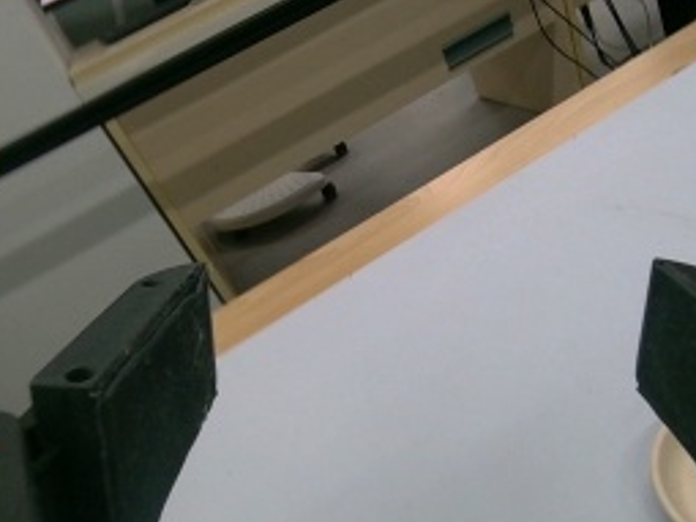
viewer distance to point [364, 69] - 1437 millimetres
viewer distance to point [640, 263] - 306 millimetres
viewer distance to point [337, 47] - 1388 millimetres
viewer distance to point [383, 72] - 1459 millimetres
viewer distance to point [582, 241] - 338 millimetres
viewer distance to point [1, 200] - 1227 millimetres
